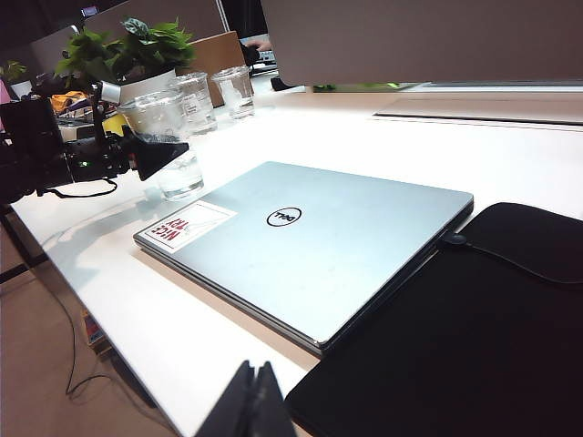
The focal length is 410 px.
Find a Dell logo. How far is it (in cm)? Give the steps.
Position in the image: (284, 216)
Edge pixels: (267, 221), (301, 212)
Apparent span = sqrt((301 - 267)^2 + (221 - 212)^2) = 35 px
Actual span ≈ 3.9 cm
Depth = focal length * actual span / apparent span = 410 * 3.9 / 35 = 45.7 cm
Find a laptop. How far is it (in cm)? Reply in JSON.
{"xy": [306, 248], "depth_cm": 38.8}
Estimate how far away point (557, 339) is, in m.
0.256
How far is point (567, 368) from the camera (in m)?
0.238
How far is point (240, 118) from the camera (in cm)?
98.2
